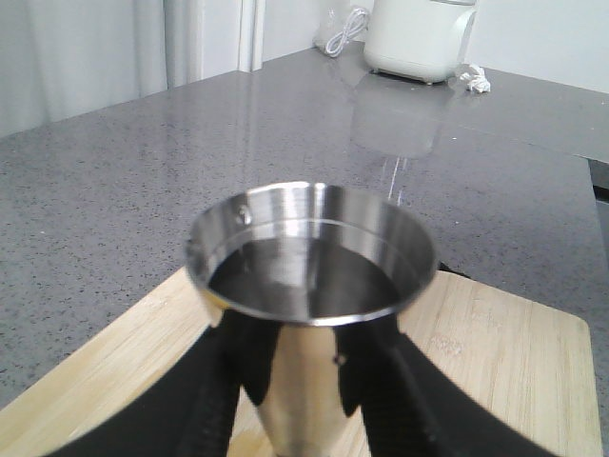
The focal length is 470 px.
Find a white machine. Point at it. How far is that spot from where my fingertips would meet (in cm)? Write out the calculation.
Where the fingertips would meet: at (303, 342), depth ≈ 11.6 cm
White machine: at (417, 38), depth ≈ 97.5 cm
Ahead = object depth − fingertip depth = 97.5 − 11.6 = 85.9 cm
Right of the fingertips ≈ 23.2 cm
Down from the fingertips ≈ -38.6 cm
Distance = √(ahead² + right² + down²) = √(85.9² + 23.2² + (-38.6)²) = 97.0 cm
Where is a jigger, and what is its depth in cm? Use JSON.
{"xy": [305, 270], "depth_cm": 11.0}
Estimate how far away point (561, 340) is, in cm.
32.6
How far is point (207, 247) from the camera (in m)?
0.095
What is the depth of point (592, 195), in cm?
60.4
